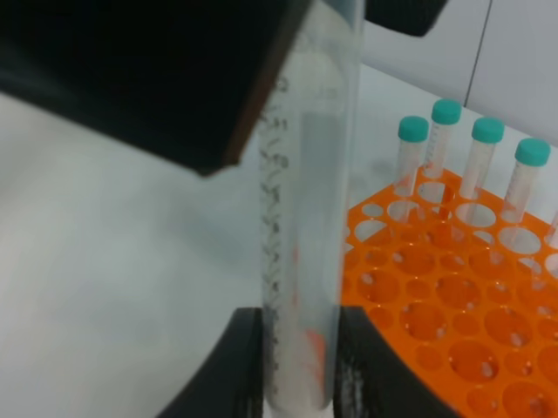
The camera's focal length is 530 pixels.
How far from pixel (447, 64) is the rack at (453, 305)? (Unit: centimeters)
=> 38.4 centimeters
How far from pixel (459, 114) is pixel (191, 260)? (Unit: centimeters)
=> 24.5 centimeters
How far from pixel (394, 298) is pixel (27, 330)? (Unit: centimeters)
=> 26.7 centimeters
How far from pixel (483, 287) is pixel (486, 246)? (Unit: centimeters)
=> 4.3 centimeters
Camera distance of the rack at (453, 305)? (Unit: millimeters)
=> 356 millimeters
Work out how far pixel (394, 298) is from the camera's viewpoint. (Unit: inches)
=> 14.0 inches
